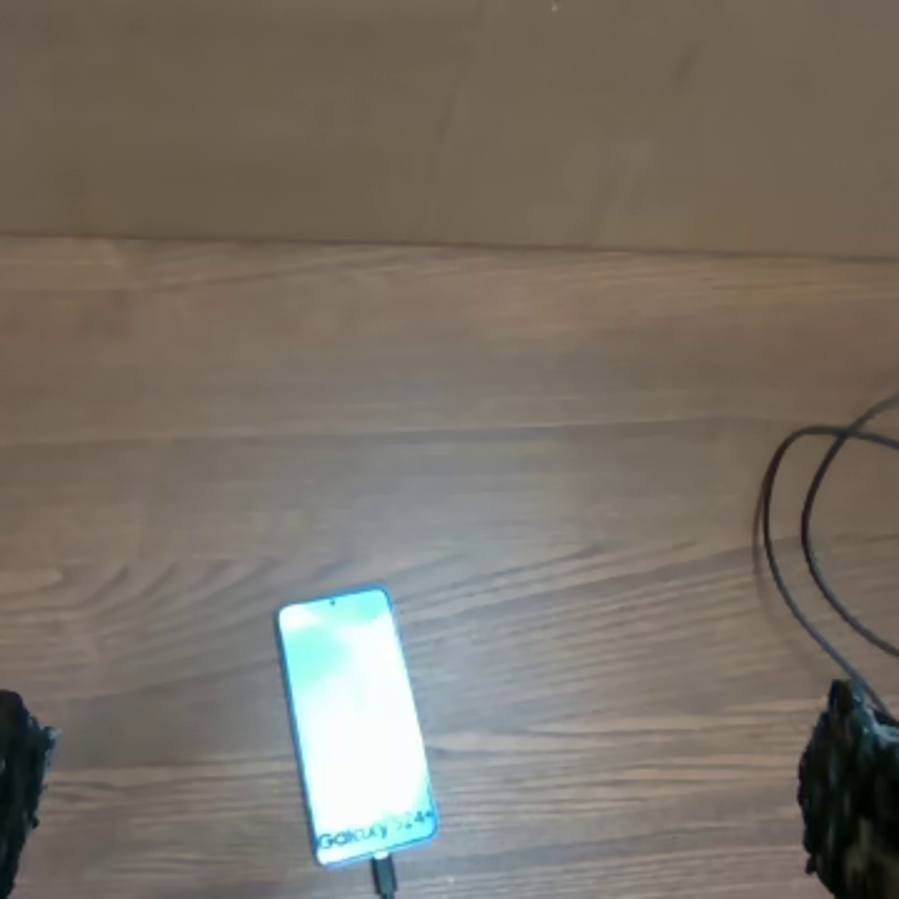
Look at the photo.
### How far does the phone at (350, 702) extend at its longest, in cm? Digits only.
15.7

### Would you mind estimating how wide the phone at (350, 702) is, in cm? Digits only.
7.6

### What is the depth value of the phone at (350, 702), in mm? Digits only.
513

